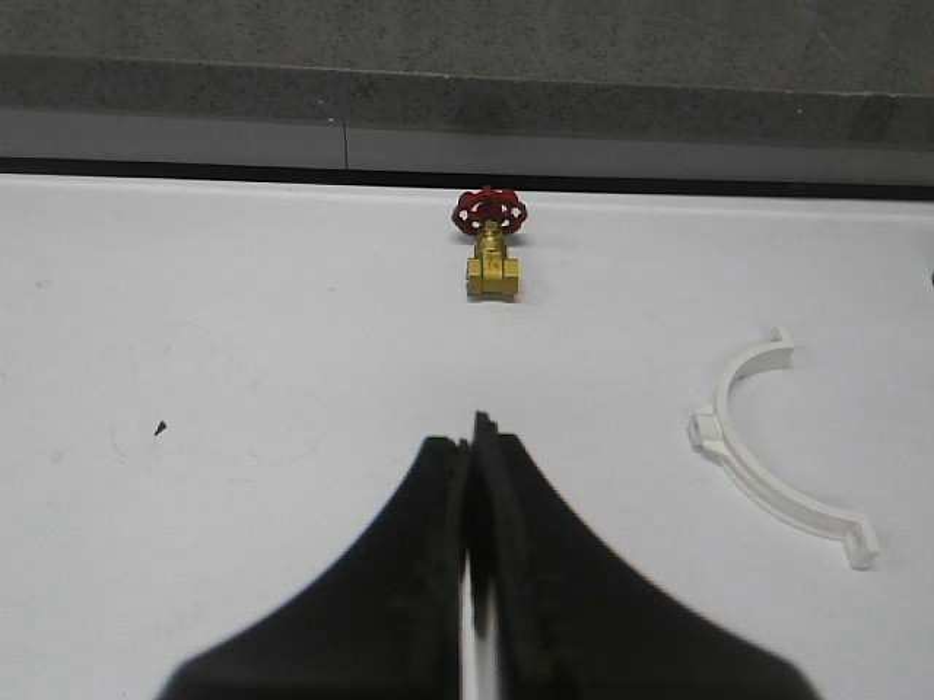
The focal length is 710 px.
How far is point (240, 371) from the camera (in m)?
0.43
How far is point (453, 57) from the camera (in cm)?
50.5
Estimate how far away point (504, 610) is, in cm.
7.5
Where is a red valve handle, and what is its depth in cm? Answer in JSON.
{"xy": [488, 204], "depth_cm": 48.9}
